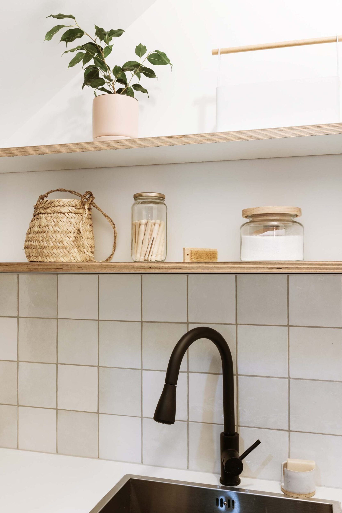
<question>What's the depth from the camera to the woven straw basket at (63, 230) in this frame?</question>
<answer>Roughly 5.0 feet.</answer>
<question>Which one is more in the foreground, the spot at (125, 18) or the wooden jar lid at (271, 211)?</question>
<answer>The wooden jar lid at (271, 211).</answer>
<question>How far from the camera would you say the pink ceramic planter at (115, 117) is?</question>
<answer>Roughly 5.0 feet.</answer>
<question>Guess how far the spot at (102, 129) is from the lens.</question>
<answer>Roughly 5.0 feet.</answer>
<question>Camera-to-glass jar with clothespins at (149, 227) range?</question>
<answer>Roughly 4.9 feet.</answer>
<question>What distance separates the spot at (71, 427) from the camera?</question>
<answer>Roughly 5.7 feet.</answer>
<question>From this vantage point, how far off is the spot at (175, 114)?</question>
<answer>Roughly 5.4 feet.</answer>
